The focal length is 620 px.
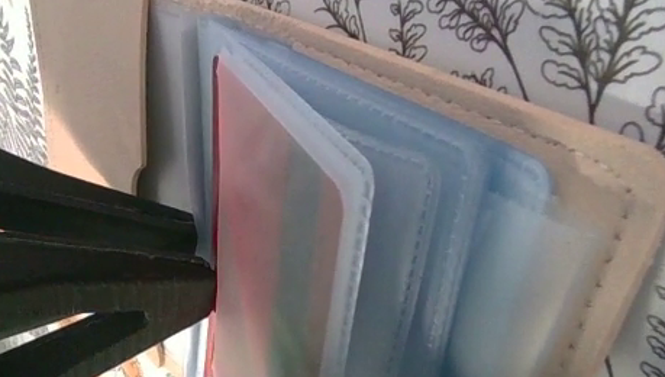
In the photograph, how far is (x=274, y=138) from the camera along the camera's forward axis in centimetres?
9.8

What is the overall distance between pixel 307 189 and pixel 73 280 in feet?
0.148

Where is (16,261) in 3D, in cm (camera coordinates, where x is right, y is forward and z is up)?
(-5.1, 9.6, -1.2)

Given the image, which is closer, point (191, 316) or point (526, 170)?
point (526, 170)

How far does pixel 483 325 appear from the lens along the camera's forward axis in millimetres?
79

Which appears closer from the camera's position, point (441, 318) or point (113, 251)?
point (441, 318)

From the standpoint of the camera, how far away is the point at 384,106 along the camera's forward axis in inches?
3.39

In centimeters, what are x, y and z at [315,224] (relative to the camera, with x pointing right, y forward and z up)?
(-0.3, 9.0, -0.5)

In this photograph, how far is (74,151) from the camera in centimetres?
17.2

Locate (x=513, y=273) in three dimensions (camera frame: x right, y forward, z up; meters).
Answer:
(0.021, 0.075, -0.010)

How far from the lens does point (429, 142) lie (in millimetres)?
80

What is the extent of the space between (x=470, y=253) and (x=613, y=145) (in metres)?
0.021

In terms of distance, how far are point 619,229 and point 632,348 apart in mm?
15

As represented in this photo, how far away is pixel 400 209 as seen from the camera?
8.2cm

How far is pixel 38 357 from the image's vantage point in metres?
0.119

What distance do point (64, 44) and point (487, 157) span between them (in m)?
0.127

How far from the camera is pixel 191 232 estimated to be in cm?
13.4

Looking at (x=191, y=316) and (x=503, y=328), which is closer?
(x=503, y=328)

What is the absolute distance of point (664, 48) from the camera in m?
0.064

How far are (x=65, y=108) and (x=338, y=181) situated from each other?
0.116 m
